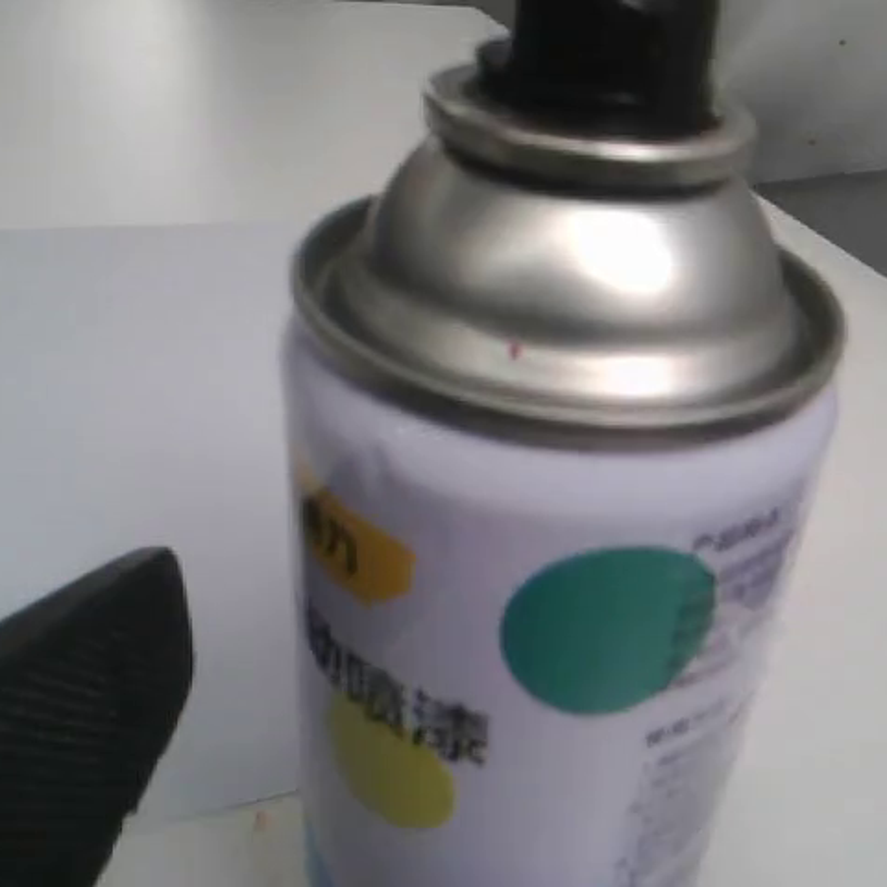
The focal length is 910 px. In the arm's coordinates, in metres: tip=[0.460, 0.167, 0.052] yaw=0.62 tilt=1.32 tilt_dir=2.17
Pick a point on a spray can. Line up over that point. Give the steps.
Spray can: at (558, 359)
Where the gripper would land: (559, 661)
Offset right in the image ≈ -0.007 m
Offset up in the image ≈ -0.013 m (as if seen from straight overhead; perspective puts the point's pixel above the landing spot)
Image right, in the arm's axes = (cos(yaw), sin(yaw)) = (cos(0.62), sin(0.62)) = (0.814, 0.581)
Image up, in the arm's axes = (-sin(yaw), cos(yaw)) = (-0.581, 0.814)
Move = offset right * image right + offset up * image up = -0.007 * (0.814, 0.581) + (-0.013) * (-0.581, 0.814) = (0.002, -0.015) m
Goal = tip + move = (0.460, 0.167) + (0.002, -0.015) = (0.462, 0.152) m
Distance to move = sqrt(0.002^2 + (-0.015)^2) = 0.015 m
Already lined up (within 0.02 m)? 0.015 < 0.02, so yes
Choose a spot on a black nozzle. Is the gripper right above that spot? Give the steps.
Black nozzle: at (588, 65)
Where the gripper would land: (559, 661)
Offset right in the image ≈ -0.007 m (as if seen from straight overhead; perspective puts the point's pixel right of the landing spot)
Offset up in the image ≈ 0.002 m
Image right, in the arm's axes = (cos(yaw), sin(yaw)) = (cos(0.62), sin(0.62)) = (0.814, 0.581)
Image up, in the arm's axes = (-sin(yaw), cos(yaw)) = (-0.581, 0.814)
Move = offset right * image right + offset up * image up = -0.007 * (0.814, 0.581) + 0.002 * (-0.581, 0.814) = (-0.007, -0.002) m
Goal = tip + move = (0.460, 0.167) + (-0.007, -0.002) = (0.453, 0.165) m
Distance to move = sqrt((-0.007)^2 + (-0.002)^2) = 0.007 m
Lined up (within 0.02 m)? 0.007 < 0.02, so yes
